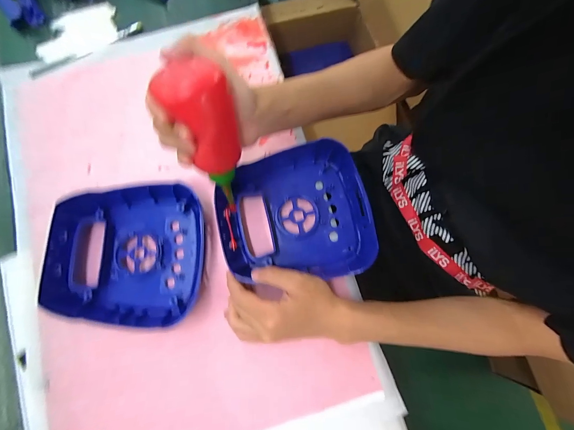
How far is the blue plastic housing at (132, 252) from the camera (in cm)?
33.7
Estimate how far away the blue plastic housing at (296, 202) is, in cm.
34.4
